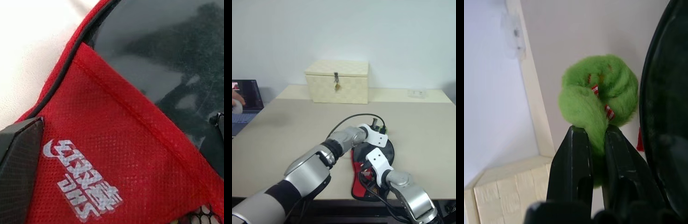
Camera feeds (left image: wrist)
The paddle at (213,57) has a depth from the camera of 4.5in.
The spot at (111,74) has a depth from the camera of 4.2in.
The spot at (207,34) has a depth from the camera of 4.7in.
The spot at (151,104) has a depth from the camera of 4.0in.
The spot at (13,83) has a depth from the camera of 5.1in.
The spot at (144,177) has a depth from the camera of 3.6in.
